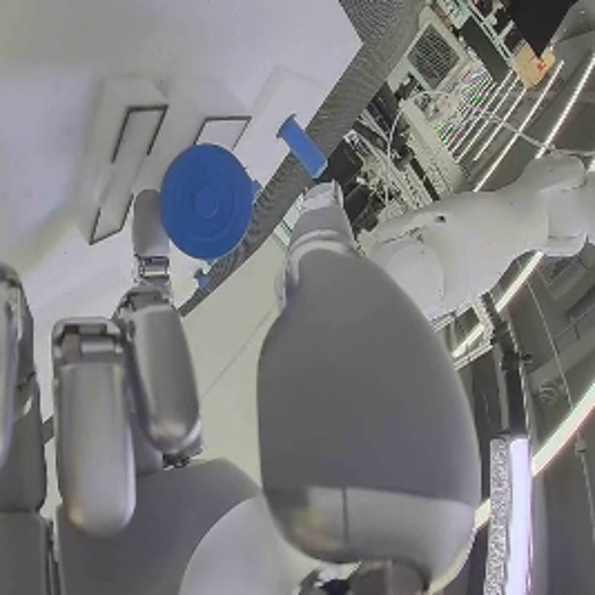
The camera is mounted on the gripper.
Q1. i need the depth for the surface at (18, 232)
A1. About 7.4 centimetres from the camera.

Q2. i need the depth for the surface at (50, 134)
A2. About 6.3 centimetres from the camera.

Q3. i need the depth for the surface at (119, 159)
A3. About 8.4 centimetres from the camera.

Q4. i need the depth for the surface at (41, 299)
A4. About 11.2 centimetres from the camera.

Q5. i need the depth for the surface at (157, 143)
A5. About 9.8 centimetres from the camera.

